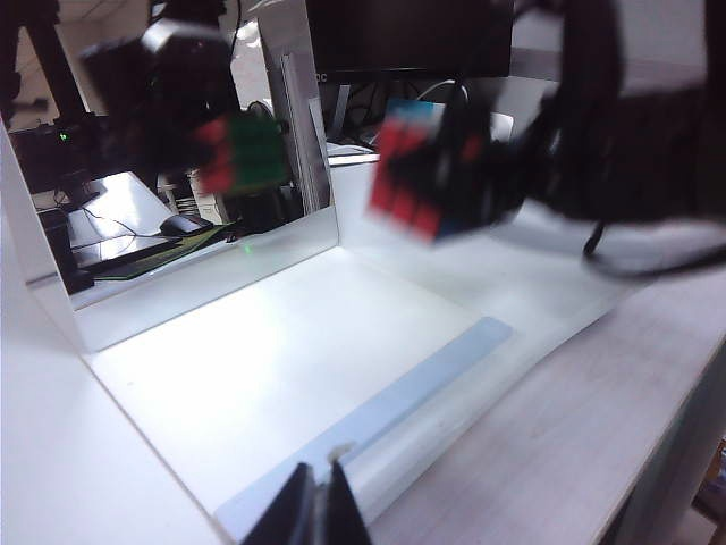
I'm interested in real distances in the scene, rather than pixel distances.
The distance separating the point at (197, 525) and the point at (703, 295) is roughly 34 centimetres.
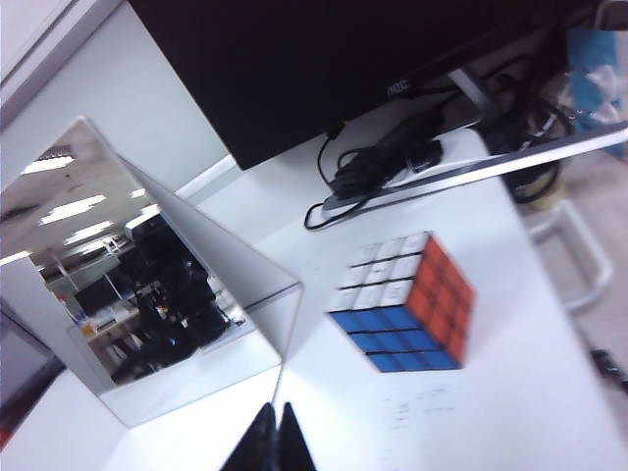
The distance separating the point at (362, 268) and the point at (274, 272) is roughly 16 centimetres.
